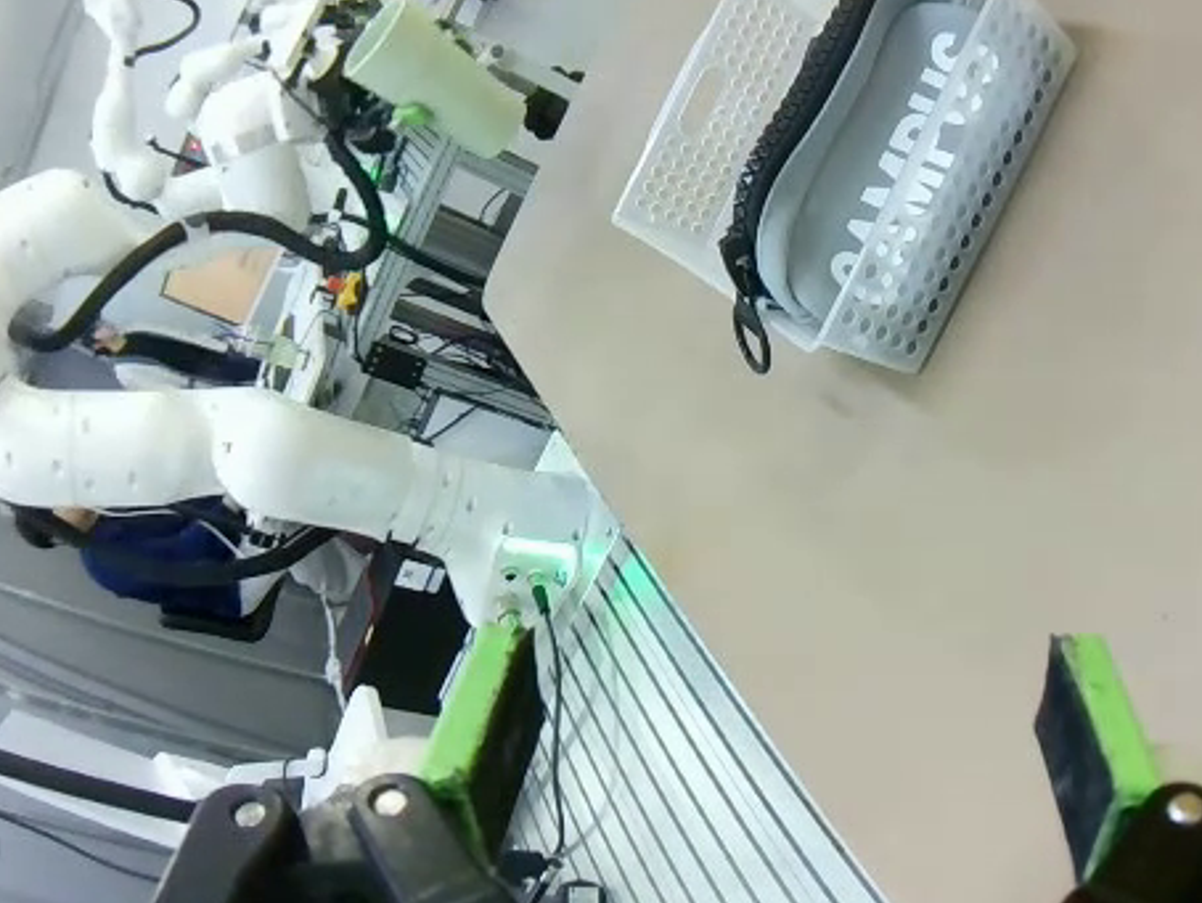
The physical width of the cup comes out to 9 centimetres.
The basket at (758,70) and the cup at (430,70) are 33 centimetres apart.
